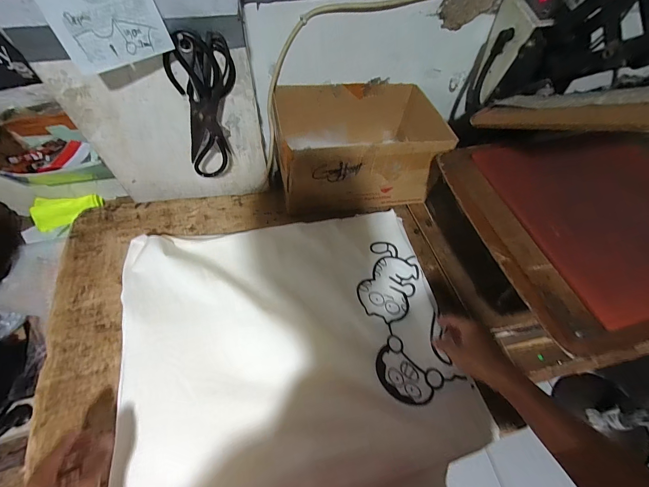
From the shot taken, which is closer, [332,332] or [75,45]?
[75,45]

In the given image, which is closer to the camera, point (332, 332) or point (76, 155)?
point (332, 332)

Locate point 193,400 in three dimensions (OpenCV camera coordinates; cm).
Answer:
(-19.8, 23.8, 45.6)

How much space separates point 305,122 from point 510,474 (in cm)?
147.0

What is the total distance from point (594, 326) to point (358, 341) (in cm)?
35.7

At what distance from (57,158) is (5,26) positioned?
31.2 cm

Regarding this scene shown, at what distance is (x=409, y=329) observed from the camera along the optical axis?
0.585 metres

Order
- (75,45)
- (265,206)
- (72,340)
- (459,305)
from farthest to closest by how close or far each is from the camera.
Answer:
(265,206)
(459,305)
(72,340)
(75,45)

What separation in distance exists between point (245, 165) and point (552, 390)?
158.3 cm

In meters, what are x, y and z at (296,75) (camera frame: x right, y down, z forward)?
(-0.064, -0.384, 0.688)

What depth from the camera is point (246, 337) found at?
1.683ft

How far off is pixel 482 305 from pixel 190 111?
2.240 ft

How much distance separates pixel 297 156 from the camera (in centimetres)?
57.6

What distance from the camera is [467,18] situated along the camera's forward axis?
2.232 ft

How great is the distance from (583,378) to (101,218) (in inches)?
69.65

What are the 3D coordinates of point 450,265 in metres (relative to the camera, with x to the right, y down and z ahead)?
(0.287, 0.050, 0.687)

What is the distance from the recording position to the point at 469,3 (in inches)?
25.85

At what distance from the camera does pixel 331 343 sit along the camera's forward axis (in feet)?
1.771

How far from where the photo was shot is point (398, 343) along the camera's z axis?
0.569 m

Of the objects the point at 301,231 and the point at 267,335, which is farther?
the point at 301,231

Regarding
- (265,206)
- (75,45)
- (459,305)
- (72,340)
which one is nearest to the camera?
(75,45)

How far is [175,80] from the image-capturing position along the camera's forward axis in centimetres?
49.6

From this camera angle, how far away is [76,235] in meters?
0.593
